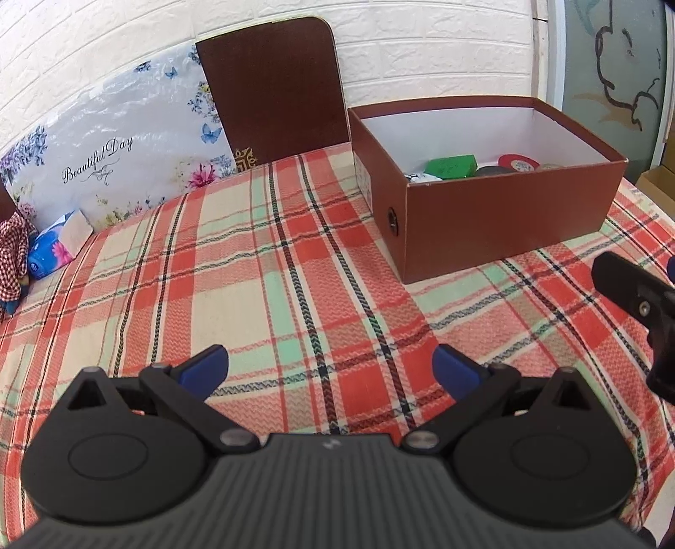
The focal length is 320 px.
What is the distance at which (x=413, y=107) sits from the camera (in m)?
0.330

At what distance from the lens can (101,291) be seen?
1.130 ft

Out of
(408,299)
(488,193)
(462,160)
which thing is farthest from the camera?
(462,160)

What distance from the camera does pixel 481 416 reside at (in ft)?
0.218

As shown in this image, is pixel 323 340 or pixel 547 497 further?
pixel 323 340

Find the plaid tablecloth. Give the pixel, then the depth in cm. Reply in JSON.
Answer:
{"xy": [270, 295], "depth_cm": 29.5}

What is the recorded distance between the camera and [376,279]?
0.287 m

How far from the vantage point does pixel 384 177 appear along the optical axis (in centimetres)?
25.6

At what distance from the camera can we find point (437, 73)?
1.611 ft

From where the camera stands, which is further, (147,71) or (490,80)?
(490,80)

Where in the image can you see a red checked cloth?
[13,253]

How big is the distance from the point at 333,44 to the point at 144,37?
31.2 centimetres

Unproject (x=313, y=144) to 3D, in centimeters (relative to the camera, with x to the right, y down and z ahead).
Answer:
(-2.8, -22.4, 51.6)

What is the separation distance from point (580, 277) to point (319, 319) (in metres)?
0.261

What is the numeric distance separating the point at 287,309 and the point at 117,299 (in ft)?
0.758

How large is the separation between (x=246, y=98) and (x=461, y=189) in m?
0.391

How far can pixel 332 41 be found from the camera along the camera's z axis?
0.405 m

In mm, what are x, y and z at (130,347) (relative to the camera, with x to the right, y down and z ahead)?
(-204, 76, 272)

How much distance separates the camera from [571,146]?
29.4cm
